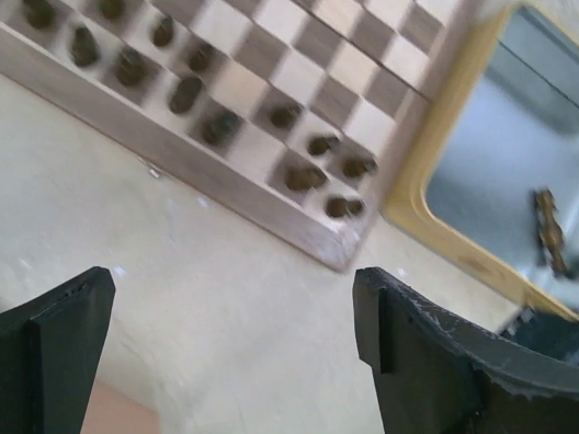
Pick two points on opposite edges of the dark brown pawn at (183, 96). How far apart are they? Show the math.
True span ≈ 2.7 cm
Edge pixels: (174, 113), (195, 77)
Span in the image = √((195 - 174)² + (113 - 77)²) = 42 px
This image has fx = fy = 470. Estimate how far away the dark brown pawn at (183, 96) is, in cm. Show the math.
Distance = focal length · true span / span in the image = 470 · 2.7 / 42 = 30.2 cm
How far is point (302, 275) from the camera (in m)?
0.345
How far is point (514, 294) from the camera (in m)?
0.374
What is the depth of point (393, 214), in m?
0.348
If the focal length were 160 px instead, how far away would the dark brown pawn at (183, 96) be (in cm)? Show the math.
Distance = focal length · true span / span in the image = 160 · 2.7 / 42 = 10.3 cm
